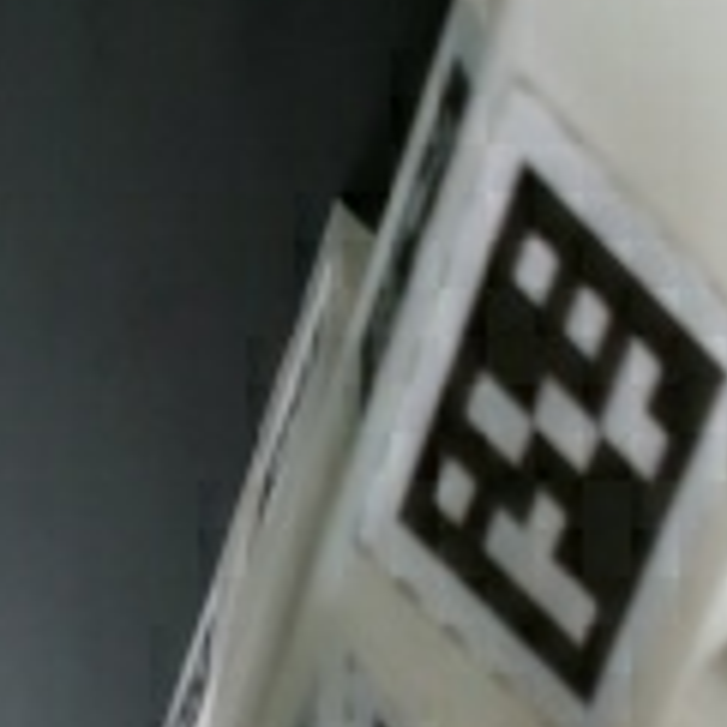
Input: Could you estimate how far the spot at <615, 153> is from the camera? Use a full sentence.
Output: Relative to the camera, the spot at <615, 153> sits at a depth of 0.071 metres.
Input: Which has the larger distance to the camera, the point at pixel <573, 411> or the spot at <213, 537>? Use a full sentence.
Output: Seen from the camera, of the point at pixel <573, 411> and the spot at <213, 537> the further one is the spot at <213, 537>.
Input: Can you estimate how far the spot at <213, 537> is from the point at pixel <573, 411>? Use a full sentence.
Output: The spot at <213, 537> lies at a distance from the point at pixel <573, 411> of about 0.110 metres.
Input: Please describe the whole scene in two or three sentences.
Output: A pale, angular object occupies the right side of the view, and a marker with a black-and-white blocky pattern is on its surface. Further dark markings appear on narrow faces seen at a steep angle. The left side is a plain, dark grey area, and the image is blurry overall.
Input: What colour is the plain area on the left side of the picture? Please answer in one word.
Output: Grey
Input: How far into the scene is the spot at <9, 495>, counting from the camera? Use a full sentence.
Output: From the viewpoint of this photo, the spot at <9, 495> is 0.172 metres away.
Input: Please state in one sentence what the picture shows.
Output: The picture shows a blurry close-up of a pale object bearing a black-and-white square-patterned marker, beside a plain dark area.
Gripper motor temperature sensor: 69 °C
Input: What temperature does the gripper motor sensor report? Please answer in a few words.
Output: 69 °C
